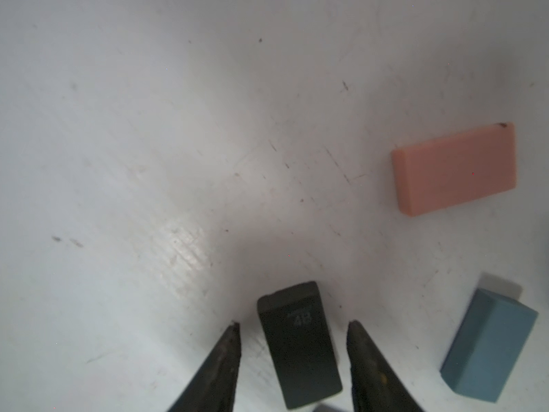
Input: Give me the depth of the surface at [279, 101]. Give it in inches. Leave out the unit.
Output: 3.3
Input: Give me the depth of the black eraser at [298, 342]. Give it in inches. Leave out the unit.
Output: 3.6
Input: Give me the depth of the surface at [498, 157]. Give it in inches. Leave out the unit.
Output: 3.2
